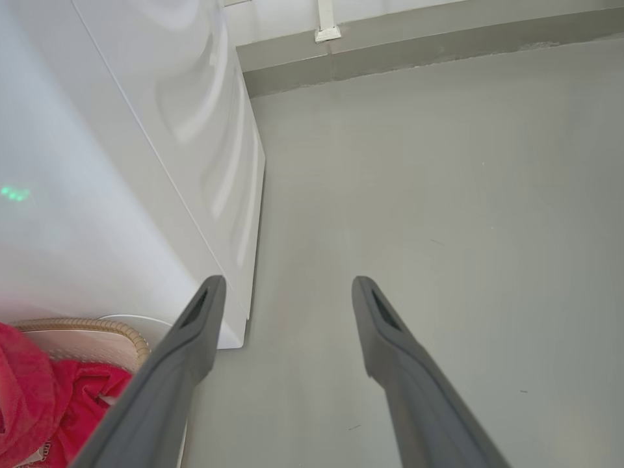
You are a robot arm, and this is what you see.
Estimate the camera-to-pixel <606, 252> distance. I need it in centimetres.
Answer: 42 centimeters
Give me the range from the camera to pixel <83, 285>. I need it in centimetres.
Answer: 27 centimeters
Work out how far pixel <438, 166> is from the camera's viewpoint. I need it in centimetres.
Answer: 57 centimeters
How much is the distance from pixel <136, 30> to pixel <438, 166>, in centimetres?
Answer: 49 centimeters
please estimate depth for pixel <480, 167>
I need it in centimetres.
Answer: 55 centimeters
